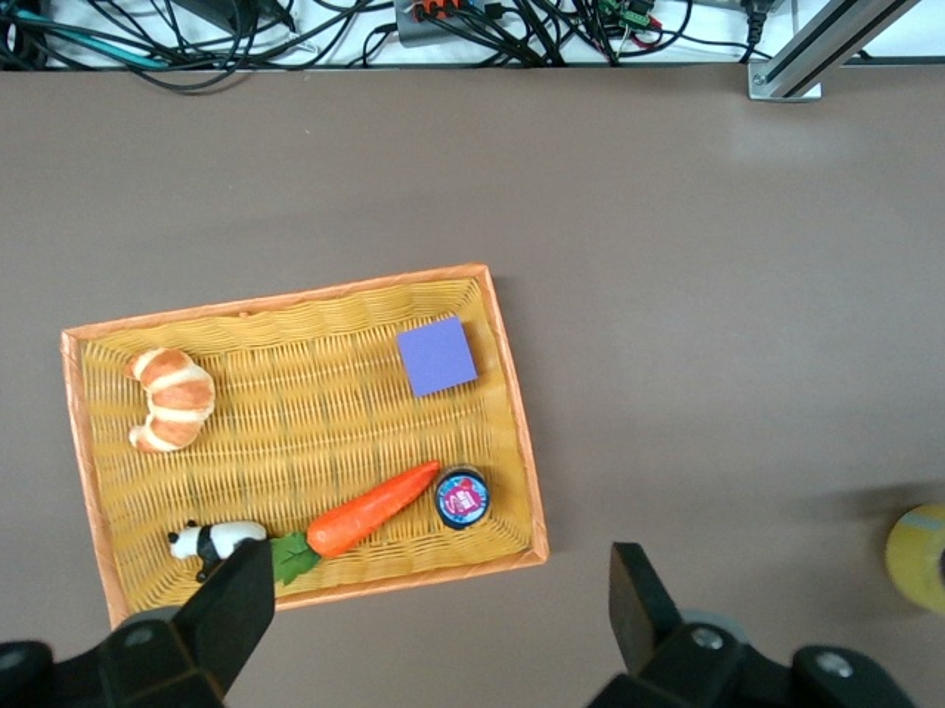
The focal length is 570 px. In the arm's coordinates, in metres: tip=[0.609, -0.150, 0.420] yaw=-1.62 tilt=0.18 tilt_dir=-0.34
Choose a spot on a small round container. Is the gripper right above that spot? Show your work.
Small round container: at (462, 497)
Going straight down, the gripper lands at: (447, 458)
Gap right in the image ≈ 0.013 m
Gap up in the image ≈ -0.027 m
Image right, in the arm's axes = (cos(yaw), sin(yaw)) = (cos(-1.62), sin(-1.62)) = (-0.049, -0.999)
Image up, in the arm's axes = (-sin(yaw), cos(yaw)) = (0.999, -0.049)
Move = gap right × image right + gap up × image up = 0.013 × (-0.049, -0.999) + (-0.027) × (0.999, -0.049) = (-0.028, -0.012) m
New position = tip + move = (0.609, -0.150) + (-0.028, -0.012) = (0.581, -0.162) m
Distance to move = √((-0.028)² + (-0.012)²) = 0.030 m
Lined up (within 0.02 m)? 0.030 ≥ 0.02, so no
